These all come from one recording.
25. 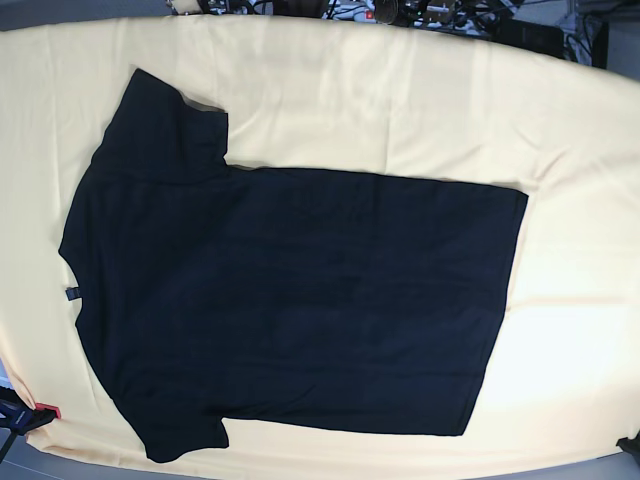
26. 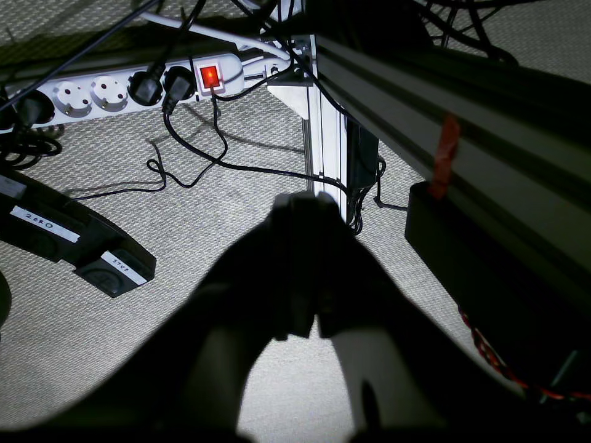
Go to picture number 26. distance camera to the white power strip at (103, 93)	18.3 in.
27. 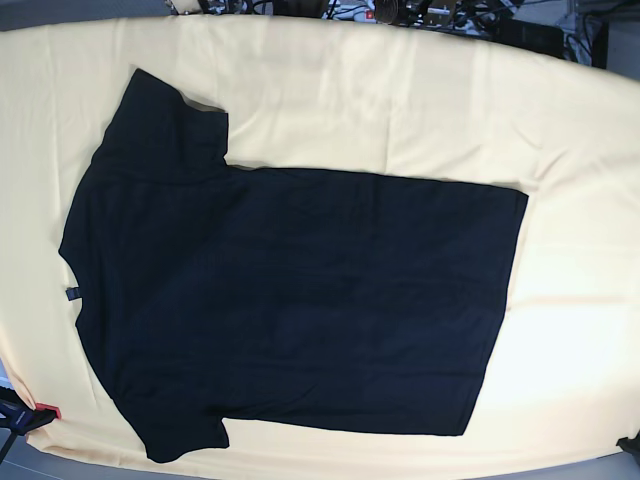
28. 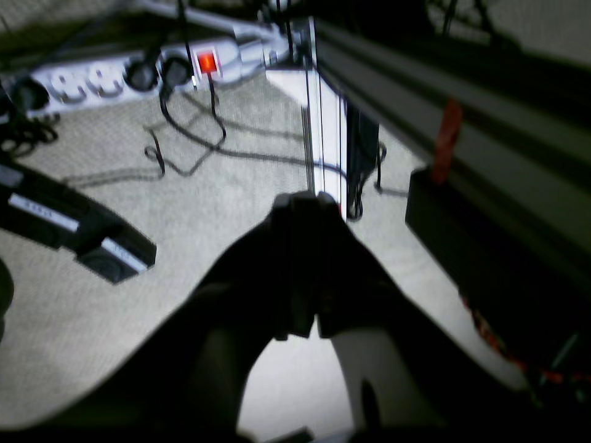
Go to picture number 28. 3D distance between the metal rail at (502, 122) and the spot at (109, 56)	18.3 in.
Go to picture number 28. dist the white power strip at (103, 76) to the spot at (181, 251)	14.3 in.
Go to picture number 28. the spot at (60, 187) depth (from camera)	22.2 in.
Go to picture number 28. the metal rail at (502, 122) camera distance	7.0 in.
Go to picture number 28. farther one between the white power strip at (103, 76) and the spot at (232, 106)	The spot at (232, 106).
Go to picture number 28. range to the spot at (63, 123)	20.5 in.
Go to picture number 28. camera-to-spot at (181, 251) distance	27.8 in.
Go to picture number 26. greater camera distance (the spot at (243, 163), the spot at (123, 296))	The spot at (123, 296).
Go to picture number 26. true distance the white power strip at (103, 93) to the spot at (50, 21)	4.5 in.
